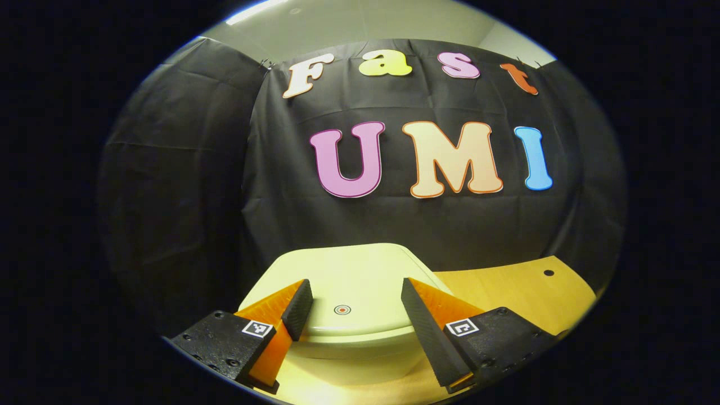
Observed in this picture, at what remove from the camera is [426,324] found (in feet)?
0.25

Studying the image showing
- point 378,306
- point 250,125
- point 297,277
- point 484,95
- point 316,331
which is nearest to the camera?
point 316,331

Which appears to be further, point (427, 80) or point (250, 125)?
point (250, 125)

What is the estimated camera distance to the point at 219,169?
0.55m

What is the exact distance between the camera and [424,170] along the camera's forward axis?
542mm

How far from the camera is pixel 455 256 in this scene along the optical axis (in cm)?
57.0

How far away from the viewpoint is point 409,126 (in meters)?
0.54

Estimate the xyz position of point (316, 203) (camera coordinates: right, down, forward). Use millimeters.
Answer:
(-172, -13, 715)

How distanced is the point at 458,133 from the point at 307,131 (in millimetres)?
574

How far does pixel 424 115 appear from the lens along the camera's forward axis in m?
0.52

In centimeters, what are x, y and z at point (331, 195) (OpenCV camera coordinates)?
(-10.6, -4.7, 68.1)

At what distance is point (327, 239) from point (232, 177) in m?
0.53

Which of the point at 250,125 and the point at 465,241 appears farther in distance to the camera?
the point at 250,125

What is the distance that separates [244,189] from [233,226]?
211mm

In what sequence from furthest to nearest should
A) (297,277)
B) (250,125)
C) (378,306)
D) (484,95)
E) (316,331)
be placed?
(250,125), (484,95), (297,277), (378,306), (316,331)

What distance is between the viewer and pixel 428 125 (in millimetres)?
520

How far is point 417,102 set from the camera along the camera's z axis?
52.4cm

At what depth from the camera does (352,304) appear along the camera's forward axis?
13.7 cm

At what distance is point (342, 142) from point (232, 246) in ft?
2.24

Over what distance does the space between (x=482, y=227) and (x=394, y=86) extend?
67.2 cm

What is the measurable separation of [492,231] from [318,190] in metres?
0.68

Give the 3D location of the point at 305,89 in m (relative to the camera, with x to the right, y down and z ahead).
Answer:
(-0.240, -0.602, 0.625)

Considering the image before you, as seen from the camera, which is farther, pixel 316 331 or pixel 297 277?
pixel 297 277
